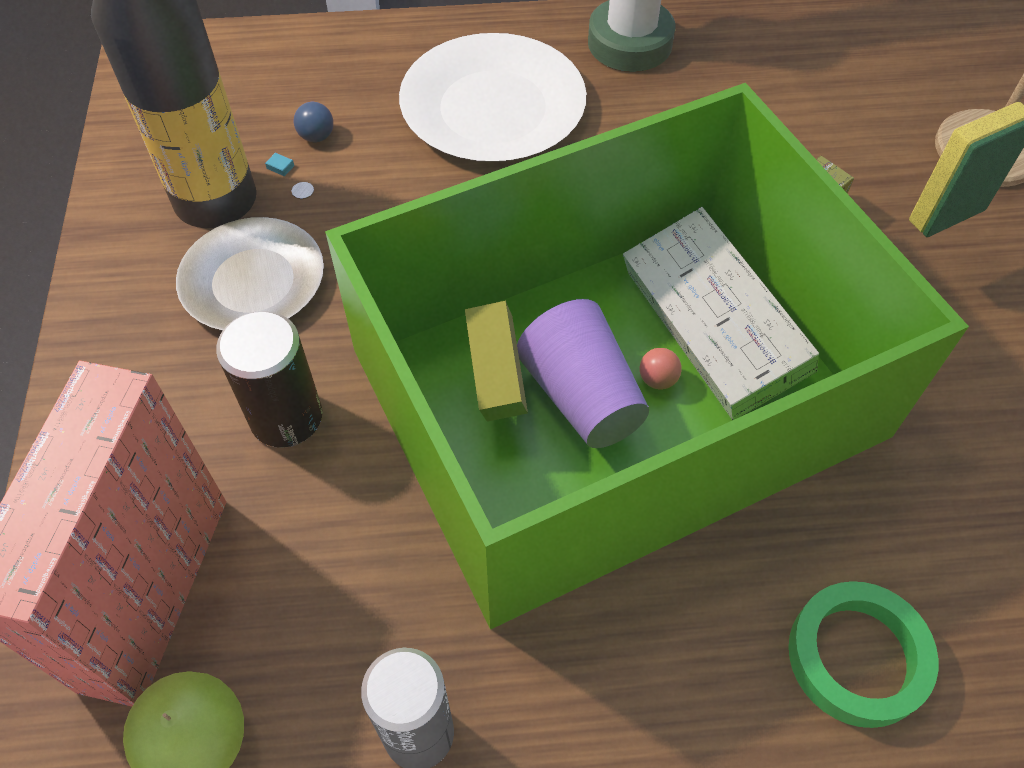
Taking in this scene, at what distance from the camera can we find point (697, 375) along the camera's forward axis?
892 mm

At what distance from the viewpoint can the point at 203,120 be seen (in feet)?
2.900

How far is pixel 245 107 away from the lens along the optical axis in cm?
108.8

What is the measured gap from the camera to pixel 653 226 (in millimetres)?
958

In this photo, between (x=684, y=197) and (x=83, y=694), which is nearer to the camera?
(x=83, y=694)

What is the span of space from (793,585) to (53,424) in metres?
0.572

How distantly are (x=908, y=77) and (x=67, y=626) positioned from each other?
3.401 feet

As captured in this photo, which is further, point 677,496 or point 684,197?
point 684,197

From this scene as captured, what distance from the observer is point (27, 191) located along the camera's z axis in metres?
1.906

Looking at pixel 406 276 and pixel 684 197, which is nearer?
pixel 406 276

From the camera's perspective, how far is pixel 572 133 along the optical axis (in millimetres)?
1066

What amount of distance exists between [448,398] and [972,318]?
1.688 feet

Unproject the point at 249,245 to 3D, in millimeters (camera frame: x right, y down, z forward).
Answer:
(-266, -140, 971)

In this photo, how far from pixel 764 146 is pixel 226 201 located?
52.8 cm

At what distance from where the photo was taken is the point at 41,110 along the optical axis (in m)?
2.030

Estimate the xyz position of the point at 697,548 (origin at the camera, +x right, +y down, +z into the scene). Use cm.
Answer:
(15.6, 13.8, 80.3)

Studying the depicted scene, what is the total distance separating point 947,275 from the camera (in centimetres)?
95.9
